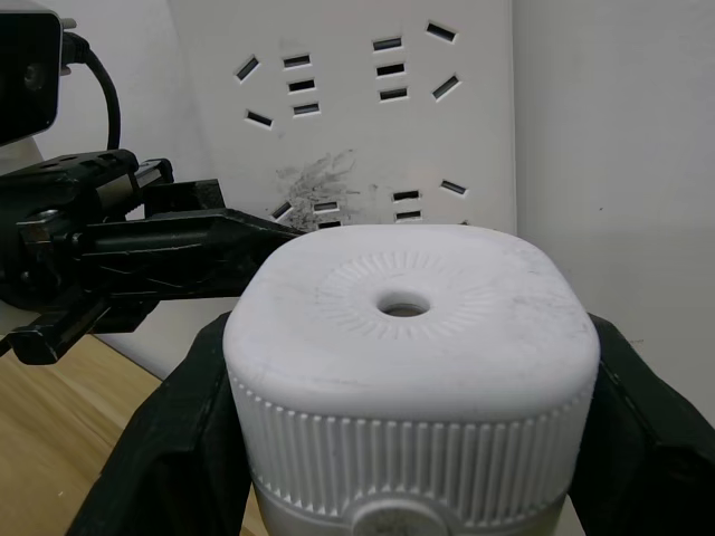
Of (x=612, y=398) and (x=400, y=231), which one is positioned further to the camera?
(x=400, y=231)

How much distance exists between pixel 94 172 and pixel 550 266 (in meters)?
0.134

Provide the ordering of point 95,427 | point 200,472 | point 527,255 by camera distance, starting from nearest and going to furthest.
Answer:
1. point 200,472
2. point 527,255
3. point 95,427

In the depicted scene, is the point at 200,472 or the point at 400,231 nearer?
the point at 200,472

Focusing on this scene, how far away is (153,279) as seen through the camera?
0.126 metres

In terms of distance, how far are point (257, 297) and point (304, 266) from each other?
1.2 centimetres

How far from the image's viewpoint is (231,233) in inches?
4.67

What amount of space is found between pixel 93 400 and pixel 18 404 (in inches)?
2.68

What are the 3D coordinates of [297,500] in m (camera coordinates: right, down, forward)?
(-0.009, 0.034, 0.064)

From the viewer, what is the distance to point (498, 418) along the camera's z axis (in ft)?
0.181

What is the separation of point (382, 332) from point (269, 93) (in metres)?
0.088

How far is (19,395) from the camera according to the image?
0.394m

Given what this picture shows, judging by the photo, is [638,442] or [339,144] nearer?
[638,442]

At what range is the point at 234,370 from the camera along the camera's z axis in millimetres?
62

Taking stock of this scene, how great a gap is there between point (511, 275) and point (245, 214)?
0.076 metres

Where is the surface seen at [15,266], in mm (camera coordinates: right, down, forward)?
(-95, -1, 119)

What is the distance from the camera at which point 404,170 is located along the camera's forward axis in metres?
0.130

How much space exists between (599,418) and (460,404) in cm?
2.9

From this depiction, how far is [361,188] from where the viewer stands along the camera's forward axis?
13.2 cm

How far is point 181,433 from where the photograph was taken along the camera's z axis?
5.9 centimetres

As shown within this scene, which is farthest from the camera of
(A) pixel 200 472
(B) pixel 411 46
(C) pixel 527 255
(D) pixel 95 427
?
(D) pixel 95 427

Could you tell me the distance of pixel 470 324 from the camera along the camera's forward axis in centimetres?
6.5

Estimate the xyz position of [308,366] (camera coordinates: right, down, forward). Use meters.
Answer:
(-0.006, 0.013, 0.058)
